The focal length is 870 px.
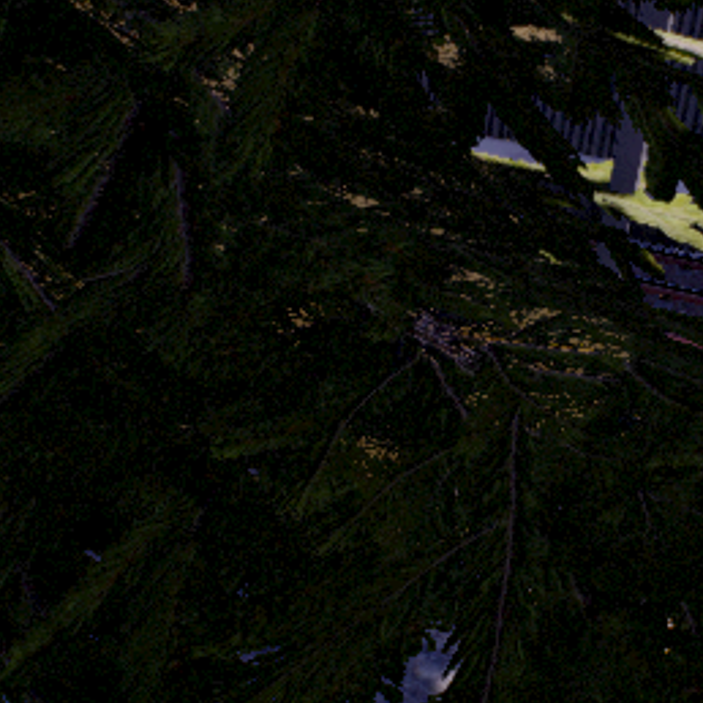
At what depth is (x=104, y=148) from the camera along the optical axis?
93.5 inches

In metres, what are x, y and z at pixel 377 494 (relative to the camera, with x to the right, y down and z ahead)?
(0.05, 0.23, 1.41)

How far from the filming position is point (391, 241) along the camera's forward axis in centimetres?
223

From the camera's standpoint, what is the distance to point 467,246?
7.96 feet

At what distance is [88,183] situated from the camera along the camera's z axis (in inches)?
90.0

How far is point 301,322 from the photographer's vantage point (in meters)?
2.38

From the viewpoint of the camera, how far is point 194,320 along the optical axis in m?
1.93

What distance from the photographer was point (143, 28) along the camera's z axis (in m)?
2.95

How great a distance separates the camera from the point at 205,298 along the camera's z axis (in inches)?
79.1

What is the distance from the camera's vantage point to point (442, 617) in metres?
1.13

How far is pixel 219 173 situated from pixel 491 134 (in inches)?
389

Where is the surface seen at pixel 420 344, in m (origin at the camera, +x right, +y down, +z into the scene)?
(0.15, -0.02, 1.80)

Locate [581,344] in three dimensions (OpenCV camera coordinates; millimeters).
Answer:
(487, -15, 1765)
